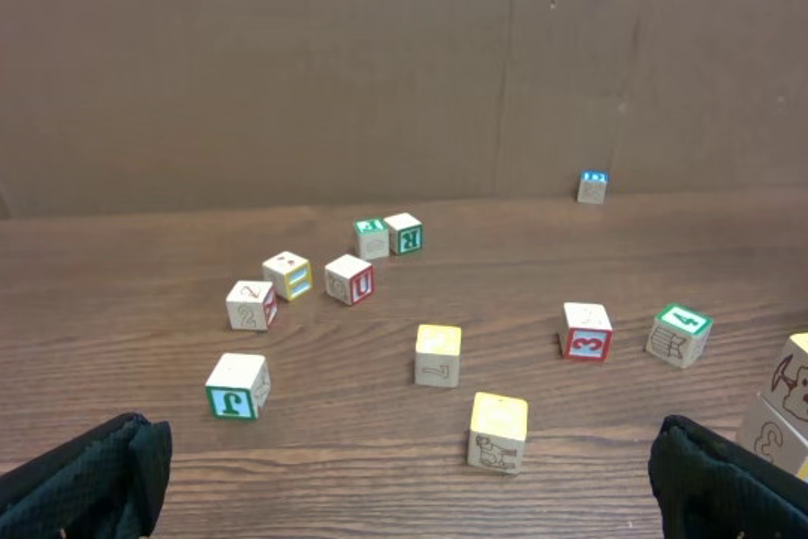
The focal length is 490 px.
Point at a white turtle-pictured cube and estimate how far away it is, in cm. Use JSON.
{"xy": [252, 300], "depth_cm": 38.2}
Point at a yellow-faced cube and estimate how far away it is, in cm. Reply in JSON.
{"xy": [439, 337], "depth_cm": 33.6}
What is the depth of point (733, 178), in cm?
62.7
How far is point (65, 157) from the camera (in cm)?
61.4
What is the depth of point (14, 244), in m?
0.546
